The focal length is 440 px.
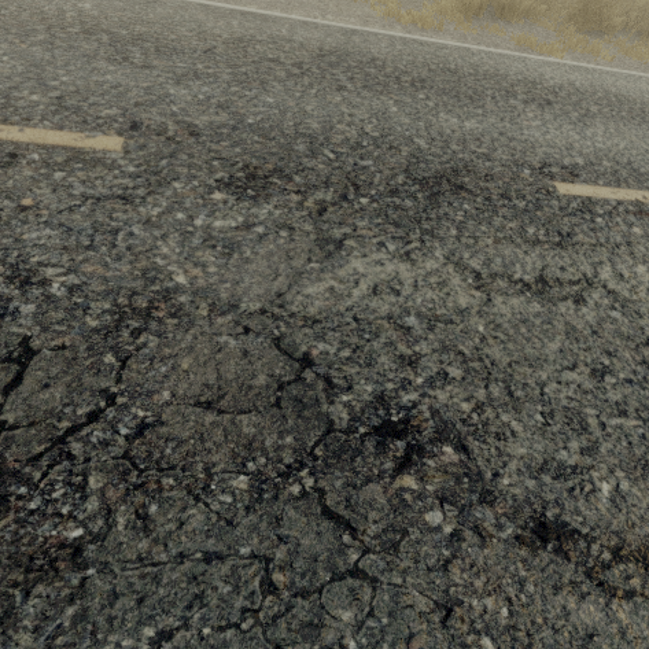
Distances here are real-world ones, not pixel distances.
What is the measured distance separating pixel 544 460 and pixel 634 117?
5.15m

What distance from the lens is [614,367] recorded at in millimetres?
2591

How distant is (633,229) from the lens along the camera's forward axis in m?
3.56

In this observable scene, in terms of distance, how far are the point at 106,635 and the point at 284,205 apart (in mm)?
2473

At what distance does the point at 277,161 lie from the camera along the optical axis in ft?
11.0

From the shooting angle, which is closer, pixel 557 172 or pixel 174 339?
pixel 174 339

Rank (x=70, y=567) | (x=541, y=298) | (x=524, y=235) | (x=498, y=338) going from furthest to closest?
(x=524, y=235)
(x=541, y=298)
(x=498, y=338)
(x=70, y=567)

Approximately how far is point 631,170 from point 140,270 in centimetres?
455

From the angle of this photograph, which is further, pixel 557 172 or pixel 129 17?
pixel 129 17

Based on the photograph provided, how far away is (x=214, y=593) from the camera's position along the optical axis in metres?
1.60

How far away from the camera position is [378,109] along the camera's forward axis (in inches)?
166

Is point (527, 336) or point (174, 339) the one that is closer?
point (174, 339)

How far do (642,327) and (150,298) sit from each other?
3.06m

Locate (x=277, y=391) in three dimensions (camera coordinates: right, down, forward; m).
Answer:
(-0.23, 0.33, 2.14)

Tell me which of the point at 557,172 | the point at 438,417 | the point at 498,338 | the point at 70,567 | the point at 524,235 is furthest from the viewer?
the point at 557,172

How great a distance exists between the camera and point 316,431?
2.05 m

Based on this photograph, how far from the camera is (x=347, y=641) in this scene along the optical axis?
1578 millimetres

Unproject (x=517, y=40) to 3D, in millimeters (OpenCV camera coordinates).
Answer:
(3055, -4473, 6983)

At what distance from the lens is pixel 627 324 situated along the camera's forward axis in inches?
112

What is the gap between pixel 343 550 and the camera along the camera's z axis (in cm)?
175

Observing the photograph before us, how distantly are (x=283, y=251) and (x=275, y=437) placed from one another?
1214 millimetres

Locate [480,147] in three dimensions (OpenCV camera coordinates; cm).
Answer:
(144, -162, 404)

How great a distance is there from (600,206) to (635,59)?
6.34 m
